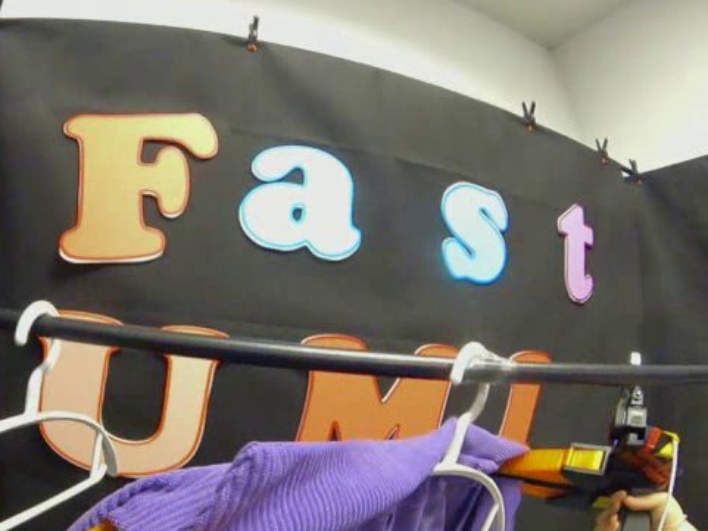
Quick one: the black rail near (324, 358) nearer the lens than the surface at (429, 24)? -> Yes
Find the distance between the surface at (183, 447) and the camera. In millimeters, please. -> 650
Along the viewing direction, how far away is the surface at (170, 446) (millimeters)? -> 641
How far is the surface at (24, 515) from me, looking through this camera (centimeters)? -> 23.5
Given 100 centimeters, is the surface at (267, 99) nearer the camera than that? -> Yes
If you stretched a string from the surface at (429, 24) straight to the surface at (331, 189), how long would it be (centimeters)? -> 97.7
